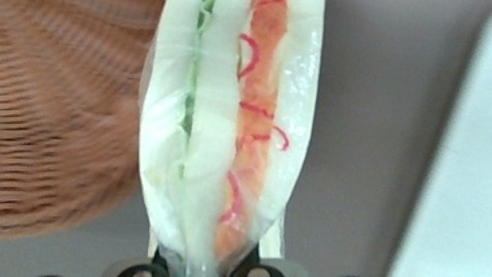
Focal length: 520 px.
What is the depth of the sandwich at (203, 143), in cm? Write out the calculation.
Physical size ≈ 4.4 cm
Endpoints: (138, 136), (304, 154)
Apparent size = sqrt((304 - 138)^2 + (154 - 136)^2) = 167 px
Depth = focal length * physical size / apparent size = 520 * 4.4 / 167 = 13.7 cm
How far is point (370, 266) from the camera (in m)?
0.332
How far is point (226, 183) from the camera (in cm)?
13.0
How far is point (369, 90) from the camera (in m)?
0.299
